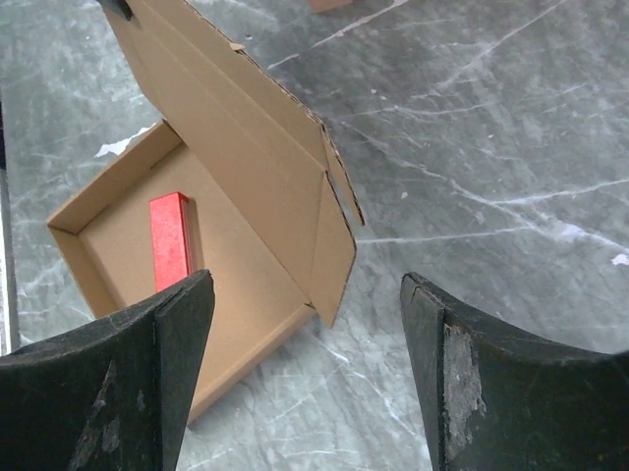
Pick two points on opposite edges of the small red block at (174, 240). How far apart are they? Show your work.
Actual span ~ 3.1 cm
Endpoints: (152, 243), (190, 239)
Span in pixels = sqrt((190 - 152)**2 + (243 - 239)**2) = 38 px
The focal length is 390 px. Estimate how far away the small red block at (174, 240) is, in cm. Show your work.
Depth = focal length * actual span / span in pixels = 390 * 3.1 / 38 = 31.8 cm
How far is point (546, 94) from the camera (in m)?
0.277
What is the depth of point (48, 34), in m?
0.430
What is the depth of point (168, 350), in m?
0.105
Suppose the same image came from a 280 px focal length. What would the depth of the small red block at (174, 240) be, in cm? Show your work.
Depth = focal length * actual span / span in pixels = 280 * 3.1 / 38 = 22.8 cm
